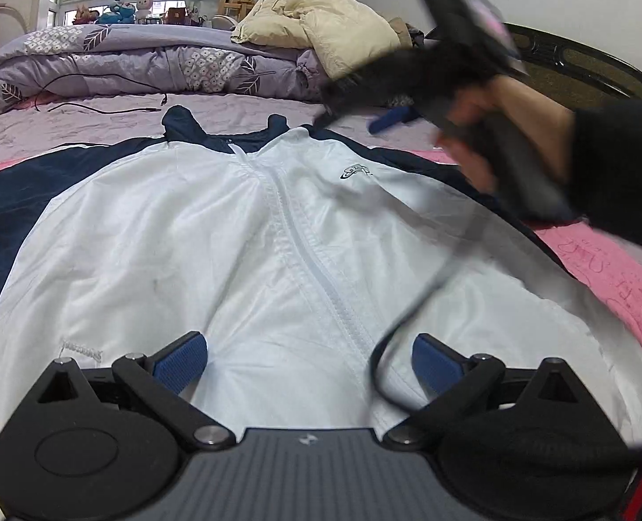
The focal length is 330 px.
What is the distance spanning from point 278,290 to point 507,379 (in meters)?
0.12

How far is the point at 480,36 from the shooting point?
165 mm

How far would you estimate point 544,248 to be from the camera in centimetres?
24.4

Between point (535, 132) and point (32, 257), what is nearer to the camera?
point (32, 257)

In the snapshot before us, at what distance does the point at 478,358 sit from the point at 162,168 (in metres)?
0.27

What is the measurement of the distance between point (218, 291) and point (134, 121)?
51.0 centimetres

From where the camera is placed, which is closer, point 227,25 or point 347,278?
point 347,278

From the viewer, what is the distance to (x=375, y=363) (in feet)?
0.46

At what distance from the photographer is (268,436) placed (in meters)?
0.06

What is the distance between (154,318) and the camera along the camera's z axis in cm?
13.2

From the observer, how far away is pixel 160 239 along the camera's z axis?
0.17m

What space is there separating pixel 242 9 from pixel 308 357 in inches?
96.15

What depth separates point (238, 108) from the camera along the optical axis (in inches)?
25.73

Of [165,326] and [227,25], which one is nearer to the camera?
[165,326]

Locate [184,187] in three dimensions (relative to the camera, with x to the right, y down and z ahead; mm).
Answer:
(-100, -54, 225)

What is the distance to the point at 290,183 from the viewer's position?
0.26 metres

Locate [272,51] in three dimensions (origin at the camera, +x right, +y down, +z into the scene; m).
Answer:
(-0.131, -0.581, 0.783)

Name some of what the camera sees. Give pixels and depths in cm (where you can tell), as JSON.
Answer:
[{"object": "thin black cable", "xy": [101, 109]}, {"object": "navy collar", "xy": [221, 140]}, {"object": "dark headboard", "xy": [589, 65]}, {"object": "cream padded coat", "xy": [323, 30], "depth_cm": 74.9}, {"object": "white jacket", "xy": [203, 247], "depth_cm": 17.7}, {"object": "rolled purple quilt", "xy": [132, 61], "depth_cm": 63.8}]
